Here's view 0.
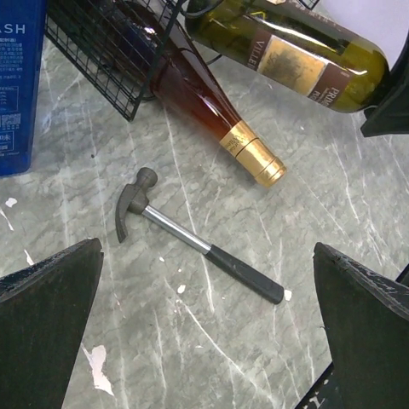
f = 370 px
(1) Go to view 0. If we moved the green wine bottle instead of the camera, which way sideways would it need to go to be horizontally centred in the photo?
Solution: left
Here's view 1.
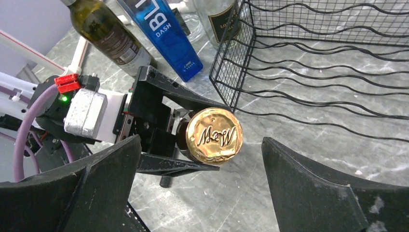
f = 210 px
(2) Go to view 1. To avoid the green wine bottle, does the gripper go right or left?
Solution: right
